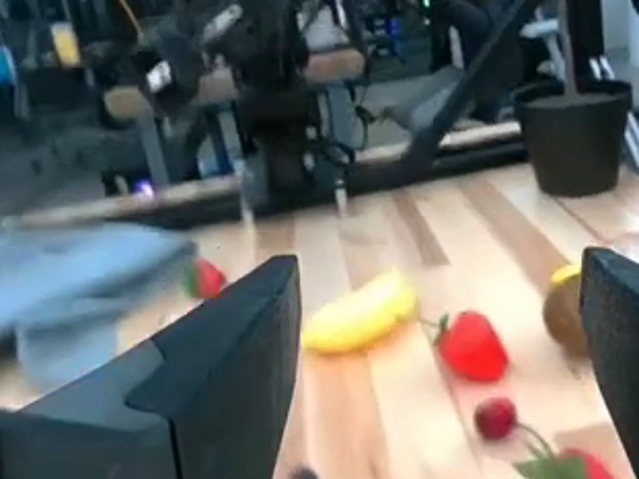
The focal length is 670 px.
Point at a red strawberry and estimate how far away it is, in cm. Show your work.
Location: (471, 346)
Edge pixels: (455, 318), (486, 380)
Apparent size = √((486 − 455)² + (380 − 318)²) = 69 px
Physical size ≈ 4.2 cm
Depth = focal length × physical size ÷ apparent size = 670 × 4.2 ÷ 69 = 40.8 cm
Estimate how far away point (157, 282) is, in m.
0.61
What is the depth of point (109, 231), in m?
0.68
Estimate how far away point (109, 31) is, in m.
4.51
